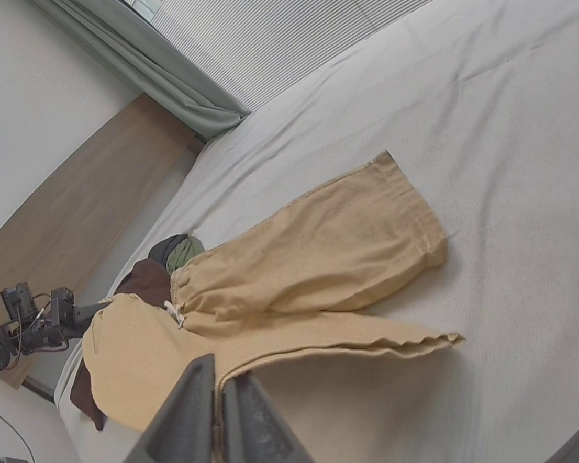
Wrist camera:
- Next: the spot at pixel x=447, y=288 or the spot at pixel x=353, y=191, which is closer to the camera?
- the spot at pixel x=447, y=288
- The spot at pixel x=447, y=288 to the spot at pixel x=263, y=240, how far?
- roughly 267 millimetres
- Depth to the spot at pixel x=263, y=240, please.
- roughly 430 millimetres
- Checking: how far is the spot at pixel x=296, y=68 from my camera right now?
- roughly 1153 millimetres
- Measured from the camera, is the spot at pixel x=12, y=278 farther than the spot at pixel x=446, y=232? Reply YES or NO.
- YES
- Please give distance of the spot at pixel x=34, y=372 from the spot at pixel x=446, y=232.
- roughly 1216 millimetres
